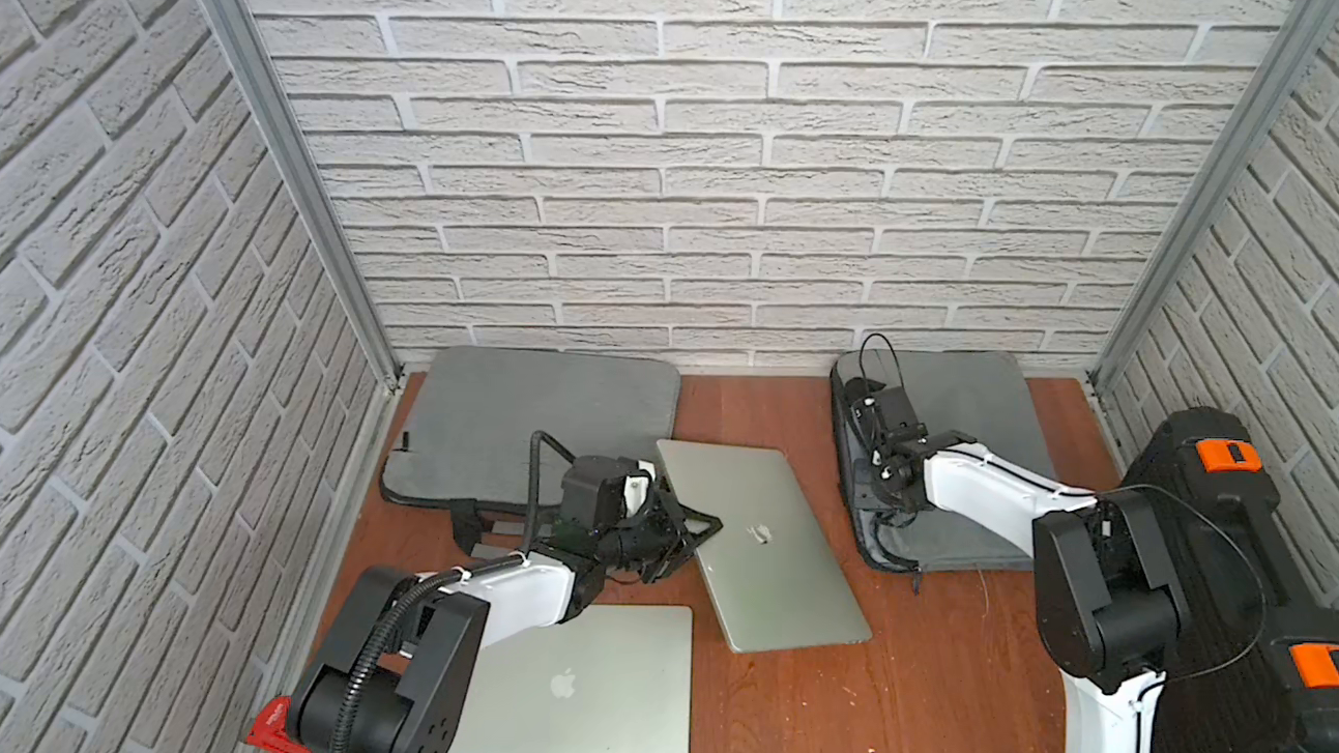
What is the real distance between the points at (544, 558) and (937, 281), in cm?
76.3
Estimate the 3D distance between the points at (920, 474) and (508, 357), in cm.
73.8
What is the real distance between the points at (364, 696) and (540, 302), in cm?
81.7
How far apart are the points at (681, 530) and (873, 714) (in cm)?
31.6
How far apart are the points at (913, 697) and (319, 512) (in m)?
0.849
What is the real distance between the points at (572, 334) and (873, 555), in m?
0.593
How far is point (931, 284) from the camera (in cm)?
115.1
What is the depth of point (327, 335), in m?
1.082
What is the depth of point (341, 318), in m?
1.130
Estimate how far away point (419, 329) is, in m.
1.213
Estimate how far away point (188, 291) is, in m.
0.787
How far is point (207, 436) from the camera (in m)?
0.821
